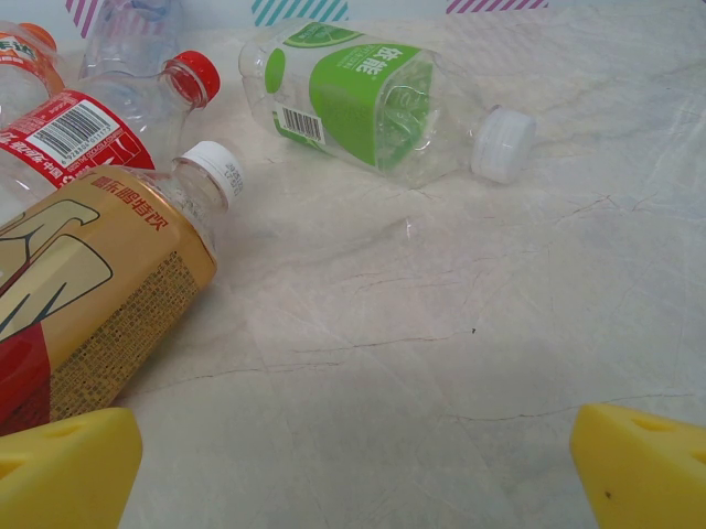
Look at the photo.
The camera sees the spot at pixel column 146, row 363 at a depth of eighteen centimetres.
The camera sees the brown-labelled bottle at column 100, row 299 at a depth of fourteen centimetres.
The camera sees the green-labelled bottle at column 375, row 99 at a depth of twenty centimetres.
The camera sees the spot at pixel column 337, row 379 at a depth of seventeen centimetres.
The camera sees the spot at pixel column 44, row 362 at a depth of thirteen centimetres.
